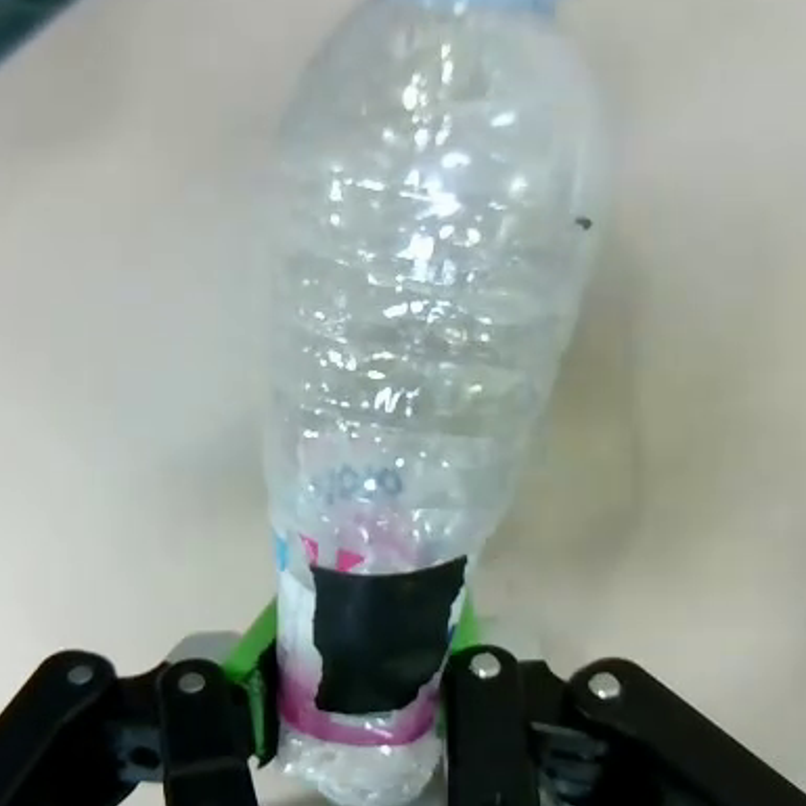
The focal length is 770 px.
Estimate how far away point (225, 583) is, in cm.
23.1
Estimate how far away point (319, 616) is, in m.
0.10
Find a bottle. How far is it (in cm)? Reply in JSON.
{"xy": [432, 208], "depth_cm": 8.5}
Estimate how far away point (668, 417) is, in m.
0.18
